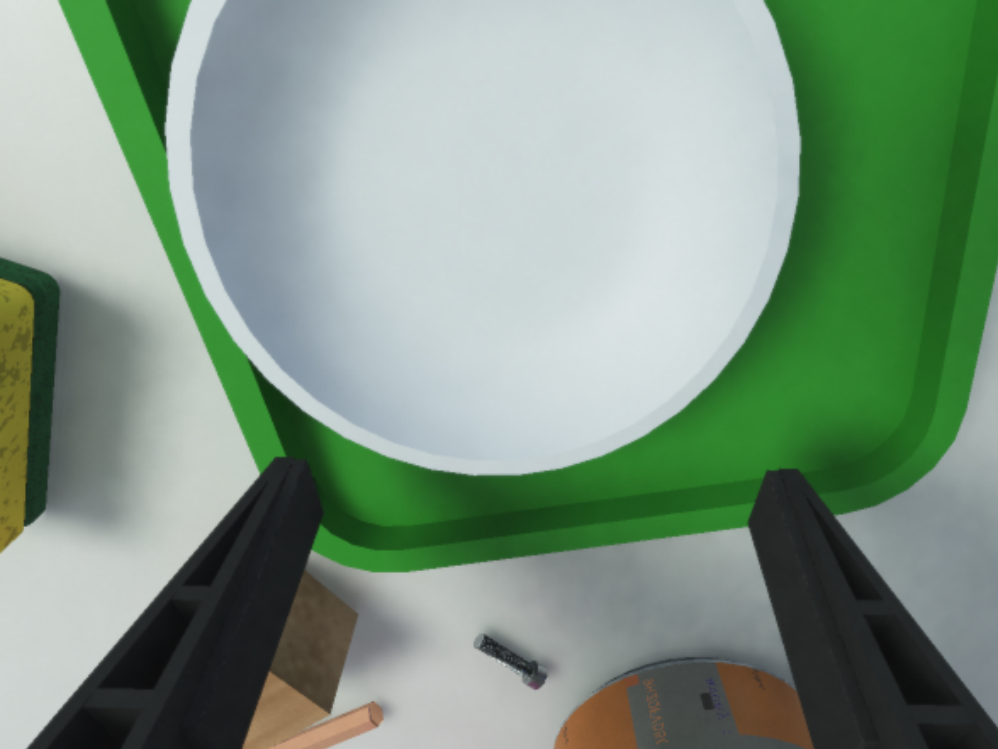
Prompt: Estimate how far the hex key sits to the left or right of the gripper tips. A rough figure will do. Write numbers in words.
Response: six centimetres to the left

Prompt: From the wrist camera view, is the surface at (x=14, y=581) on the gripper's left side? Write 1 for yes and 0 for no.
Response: 1

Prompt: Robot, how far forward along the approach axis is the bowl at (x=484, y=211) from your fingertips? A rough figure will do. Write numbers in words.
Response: three centimetres

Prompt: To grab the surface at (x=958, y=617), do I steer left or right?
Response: right

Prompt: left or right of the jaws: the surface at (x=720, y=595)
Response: right

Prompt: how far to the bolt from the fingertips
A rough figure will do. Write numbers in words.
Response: eight centimetres

